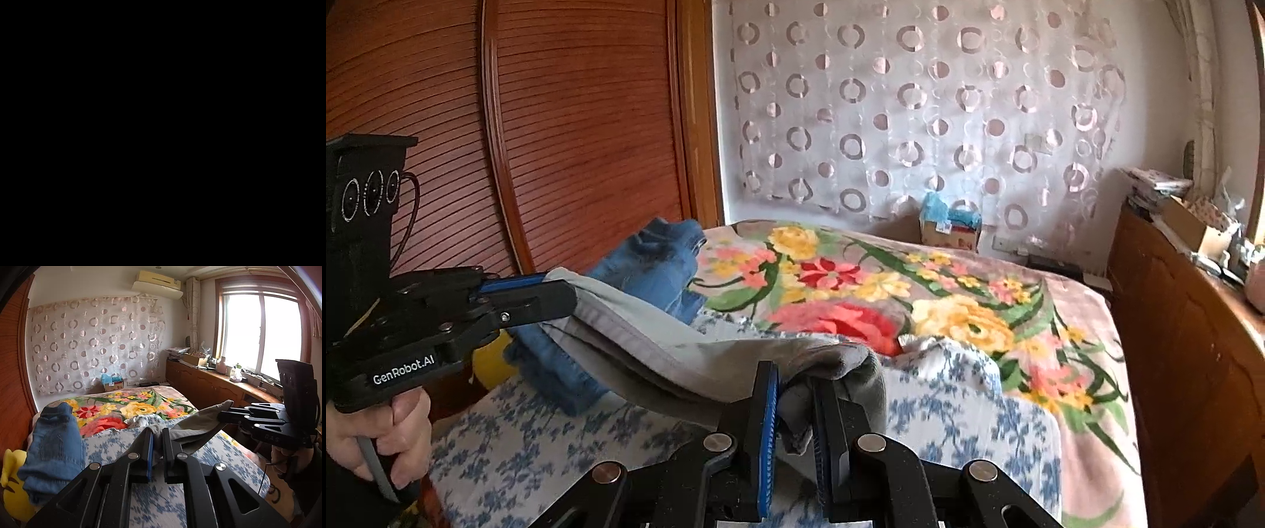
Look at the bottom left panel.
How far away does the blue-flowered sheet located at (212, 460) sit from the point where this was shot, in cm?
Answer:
33.0
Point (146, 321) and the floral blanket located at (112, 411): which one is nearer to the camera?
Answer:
floral blanket located at (112, 411)
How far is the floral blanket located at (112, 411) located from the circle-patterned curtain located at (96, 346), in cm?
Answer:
117.3
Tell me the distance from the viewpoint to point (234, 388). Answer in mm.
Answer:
1219
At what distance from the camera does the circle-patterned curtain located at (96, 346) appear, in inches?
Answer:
61.1
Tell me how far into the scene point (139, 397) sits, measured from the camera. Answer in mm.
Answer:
1265
